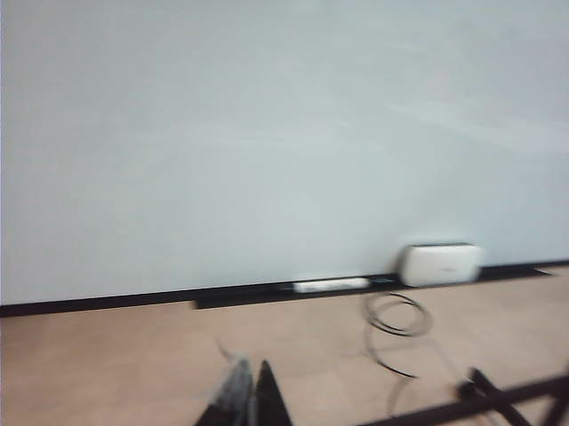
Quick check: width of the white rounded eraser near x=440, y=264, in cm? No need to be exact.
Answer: 6 centimetres
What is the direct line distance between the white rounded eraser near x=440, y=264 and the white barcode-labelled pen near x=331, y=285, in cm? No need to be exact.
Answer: 17 centimetres
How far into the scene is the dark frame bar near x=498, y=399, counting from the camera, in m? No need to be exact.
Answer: 0.87 metres
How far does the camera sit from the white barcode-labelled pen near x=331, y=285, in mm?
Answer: 565 millimetres
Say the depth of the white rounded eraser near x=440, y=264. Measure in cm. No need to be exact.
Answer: 59 centimetres
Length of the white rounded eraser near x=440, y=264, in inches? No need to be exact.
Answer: 5 inches
